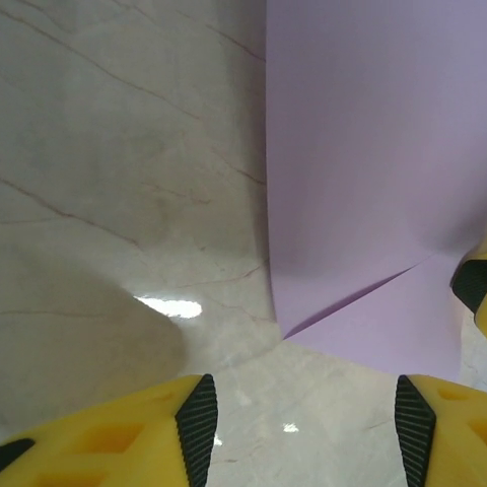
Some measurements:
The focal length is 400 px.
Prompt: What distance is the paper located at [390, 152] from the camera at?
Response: 0.109 metres

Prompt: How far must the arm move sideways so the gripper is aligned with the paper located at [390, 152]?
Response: Right by 0.024 metres

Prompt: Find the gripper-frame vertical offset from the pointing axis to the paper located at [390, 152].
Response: Up by 0.047 metres

